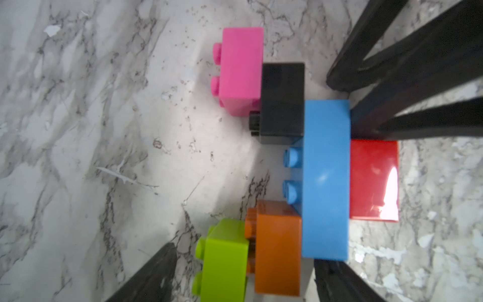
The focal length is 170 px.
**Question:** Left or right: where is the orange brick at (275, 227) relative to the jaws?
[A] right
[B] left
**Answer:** A

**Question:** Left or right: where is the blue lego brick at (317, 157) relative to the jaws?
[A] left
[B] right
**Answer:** B

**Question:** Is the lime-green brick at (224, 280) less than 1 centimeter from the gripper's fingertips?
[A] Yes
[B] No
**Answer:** B

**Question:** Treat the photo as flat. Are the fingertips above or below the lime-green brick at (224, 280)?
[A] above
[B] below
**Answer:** A

